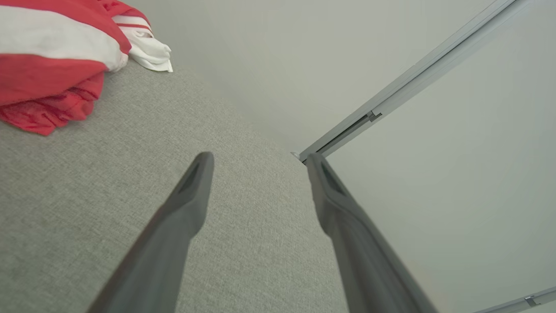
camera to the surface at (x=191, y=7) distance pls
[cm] The camera is 59.5 cm from the surface at (x=191, y=7).
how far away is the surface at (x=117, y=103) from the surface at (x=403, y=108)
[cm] 67.8 cm
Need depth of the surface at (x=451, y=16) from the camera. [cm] 55.4 cm from the camera.
